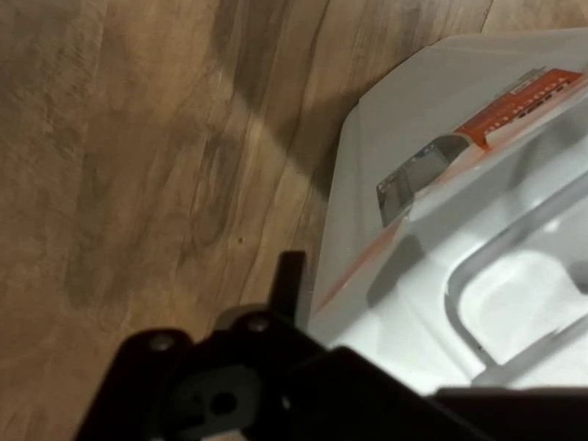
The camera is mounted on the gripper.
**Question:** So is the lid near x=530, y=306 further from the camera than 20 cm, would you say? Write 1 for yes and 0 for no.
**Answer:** 0

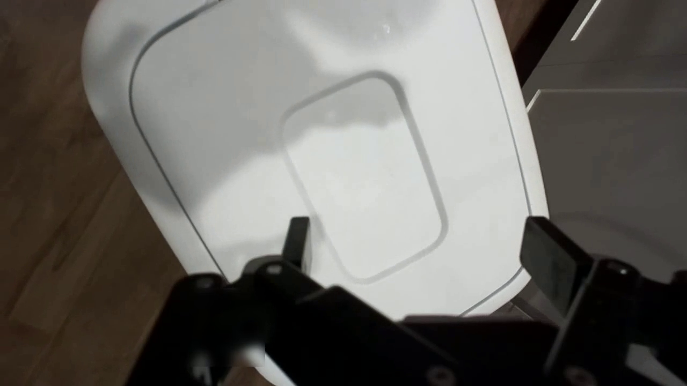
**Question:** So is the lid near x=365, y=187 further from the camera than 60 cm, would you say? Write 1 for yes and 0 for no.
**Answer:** 0

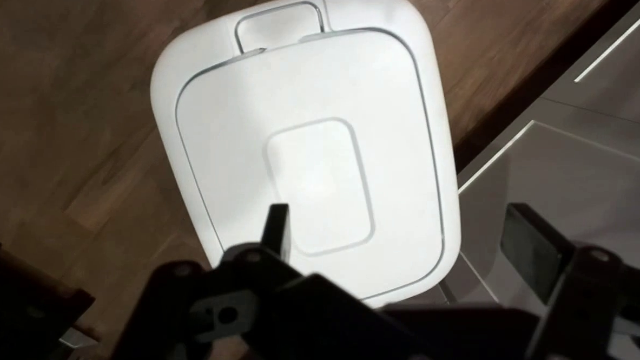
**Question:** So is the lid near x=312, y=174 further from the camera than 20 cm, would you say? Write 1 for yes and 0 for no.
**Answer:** 1

